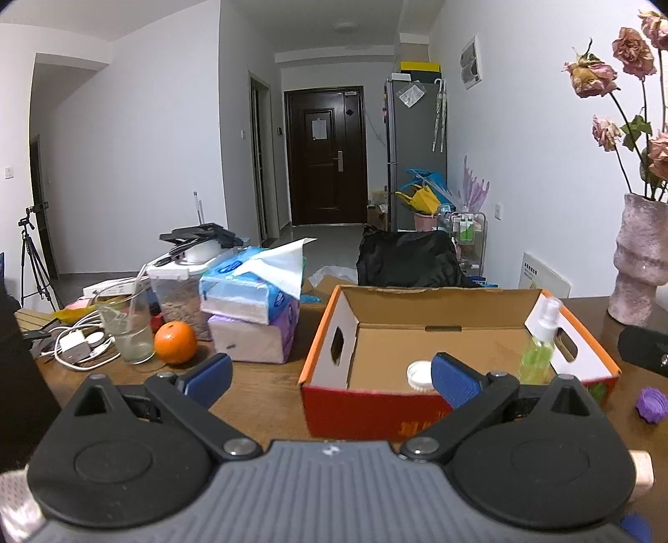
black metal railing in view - false
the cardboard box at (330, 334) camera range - 1.2ft
